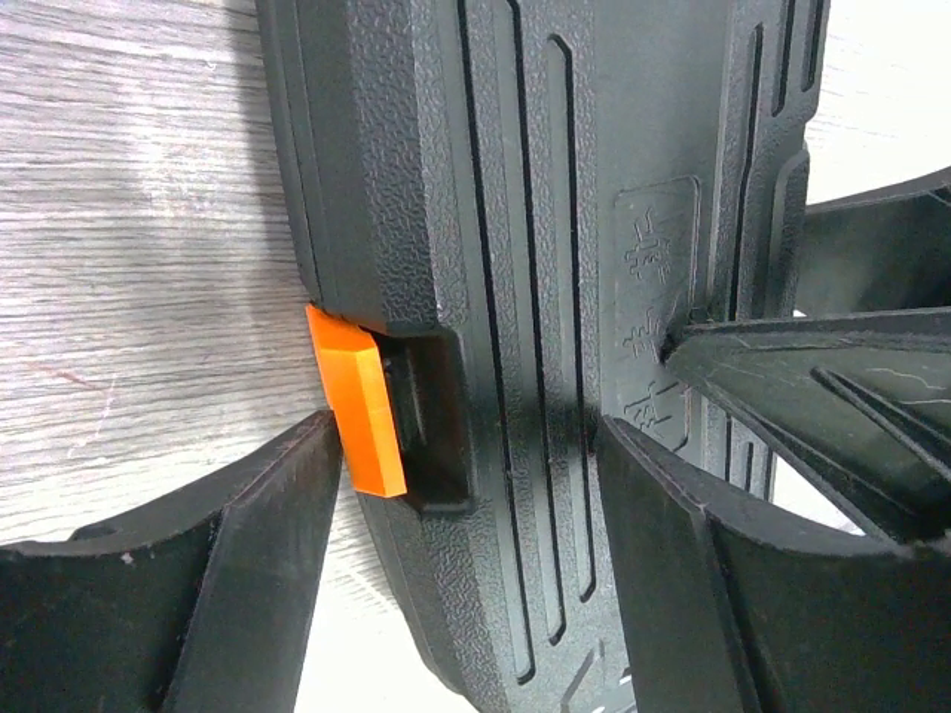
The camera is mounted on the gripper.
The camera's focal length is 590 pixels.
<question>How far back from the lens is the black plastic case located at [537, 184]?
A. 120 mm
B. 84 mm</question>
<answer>A</answer>
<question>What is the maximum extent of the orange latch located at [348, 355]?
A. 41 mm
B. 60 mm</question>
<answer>A</answer>
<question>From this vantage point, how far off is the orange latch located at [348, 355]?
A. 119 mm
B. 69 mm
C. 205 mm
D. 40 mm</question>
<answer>A</answer>
